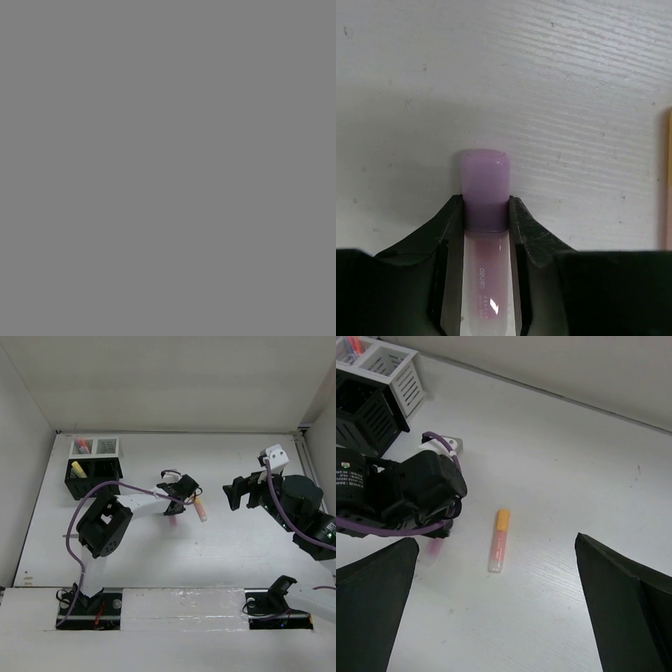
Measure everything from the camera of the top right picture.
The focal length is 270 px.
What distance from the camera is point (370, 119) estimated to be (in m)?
0.136

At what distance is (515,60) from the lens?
13.1 centimetres

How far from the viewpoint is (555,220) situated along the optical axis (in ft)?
0.508

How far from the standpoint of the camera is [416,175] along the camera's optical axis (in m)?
0.145

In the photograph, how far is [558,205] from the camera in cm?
15.2

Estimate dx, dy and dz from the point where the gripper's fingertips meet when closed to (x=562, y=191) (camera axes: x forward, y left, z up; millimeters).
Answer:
(1, -40, 6)

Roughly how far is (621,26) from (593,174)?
0.073 meters

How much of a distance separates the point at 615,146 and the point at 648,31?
56mm

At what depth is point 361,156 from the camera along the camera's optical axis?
5.56 inches

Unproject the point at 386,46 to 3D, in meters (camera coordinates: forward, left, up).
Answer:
(0.128, 0.055, 0.057)

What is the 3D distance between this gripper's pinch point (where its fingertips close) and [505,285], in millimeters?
49

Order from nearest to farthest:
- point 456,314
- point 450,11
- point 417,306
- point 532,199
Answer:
point 417,306 → point 456,314 → point 450,11 → point 532,199

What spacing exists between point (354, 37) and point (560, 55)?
0.097 m

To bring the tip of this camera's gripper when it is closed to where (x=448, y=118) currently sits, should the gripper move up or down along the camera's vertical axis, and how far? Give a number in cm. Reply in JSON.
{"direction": "up", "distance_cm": 4.3}

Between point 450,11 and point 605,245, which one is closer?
point 450,11

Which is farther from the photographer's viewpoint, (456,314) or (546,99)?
(546,99)

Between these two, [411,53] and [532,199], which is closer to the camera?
[411,53]

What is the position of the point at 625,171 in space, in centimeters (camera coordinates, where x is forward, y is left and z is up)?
(14.8, -6.6, -0.2)

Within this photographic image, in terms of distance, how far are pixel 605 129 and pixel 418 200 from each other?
10.7 cm

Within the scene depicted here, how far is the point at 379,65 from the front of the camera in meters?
0.130

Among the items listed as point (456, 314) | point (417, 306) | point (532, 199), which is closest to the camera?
point (417, 306)

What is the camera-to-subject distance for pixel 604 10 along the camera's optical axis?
0.415 feet

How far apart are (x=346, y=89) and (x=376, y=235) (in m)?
0.080

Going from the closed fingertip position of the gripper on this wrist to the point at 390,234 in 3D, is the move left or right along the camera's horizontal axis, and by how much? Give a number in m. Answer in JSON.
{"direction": "left", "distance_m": 0.057}

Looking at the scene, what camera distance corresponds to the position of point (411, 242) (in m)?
0.085

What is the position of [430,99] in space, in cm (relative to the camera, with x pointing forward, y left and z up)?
(13.5, 3.6, 3.4)

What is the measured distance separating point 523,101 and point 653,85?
0.066 metres
